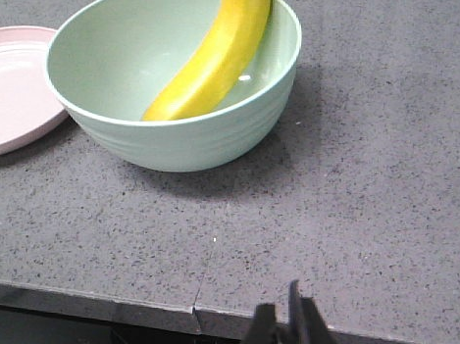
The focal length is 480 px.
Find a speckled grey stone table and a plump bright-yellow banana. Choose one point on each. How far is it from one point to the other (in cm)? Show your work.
Speckled grey stone table: at (437, 189), depth ≈ 39.5 cm
Plump bright-yellow banana: at (206, 58), depth ≈ 40.5 cm
Offset across the image ≈ 22.0 cm
Depth offset = 40.5 - 39.5 = 1.0 cm
Total distance = sqrt(offset across the image^2 + depth offset^2) = sqrt(22.0^2 + 1.0^2) = 22.0 cm
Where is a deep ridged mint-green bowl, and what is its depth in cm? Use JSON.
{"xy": [216, 129], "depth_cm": 32.9}
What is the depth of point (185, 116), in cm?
39.8
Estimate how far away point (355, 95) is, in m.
0.476
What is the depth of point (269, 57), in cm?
43.5
